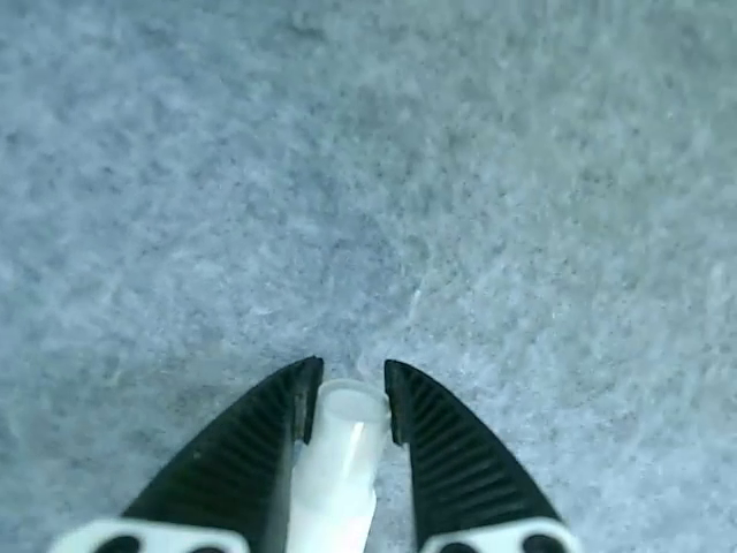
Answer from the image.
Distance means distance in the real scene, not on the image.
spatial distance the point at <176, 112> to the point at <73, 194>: 3.2 cm
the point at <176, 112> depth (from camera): 12.7 cm
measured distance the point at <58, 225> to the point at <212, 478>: 8.1 cm
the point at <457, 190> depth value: 13.9 cm
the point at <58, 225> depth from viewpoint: 12.7 cm
